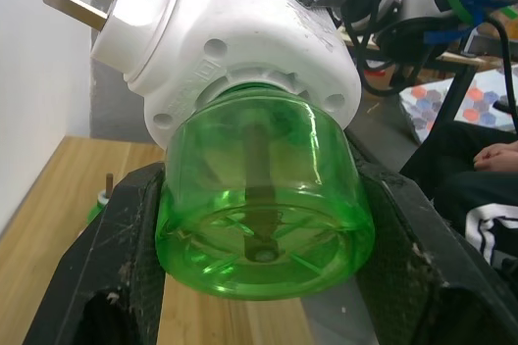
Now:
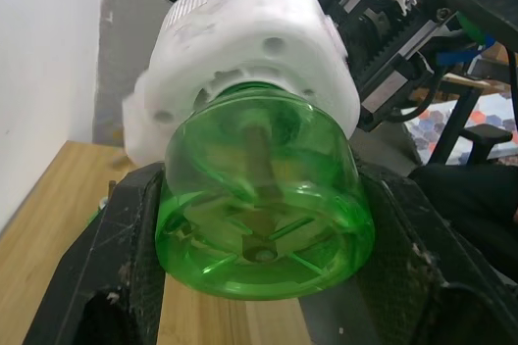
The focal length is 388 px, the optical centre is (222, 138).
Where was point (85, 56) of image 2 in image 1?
[79, 51]
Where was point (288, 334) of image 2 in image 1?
[286, 314]
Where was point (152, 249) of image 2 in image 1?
on the gripper
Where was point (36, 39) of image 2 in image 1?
[28, 38]
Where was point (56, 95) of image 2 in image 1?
[51, 92]
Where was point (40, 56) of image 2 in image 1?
[33, 54]
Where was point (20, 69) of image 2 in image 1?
[13, 68]
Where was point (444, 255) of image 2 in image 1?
on the gripper
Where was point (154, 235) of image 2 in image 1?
on the gripper
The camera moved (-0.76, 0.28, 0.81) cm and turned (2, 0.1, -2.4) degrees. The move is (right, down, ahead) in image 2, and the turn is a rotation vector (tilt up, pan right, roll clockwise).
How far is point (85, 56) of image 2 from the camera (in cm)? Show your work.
In image 1: (79, 51)
Lens distortion: small
Without the rotation = (79, 51) rotated by (-2, -0.1, 2.4) degrees = (83, 59)
Shift in y = 59 - 56 = 3 px, too small to triangulate
Depth ≈ 60.6 cm
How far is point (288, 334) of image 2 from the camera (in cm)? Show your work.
In image 1: (286, 314)
Lens distortion: small
Without the rotation = (286, 314) rotated by (-2, -0.1, 2.4) degrees = (279, 333)
Shift in x = 279 - 288 = -9 px, too small to triangulate
Depth ≈ 33.5 cm
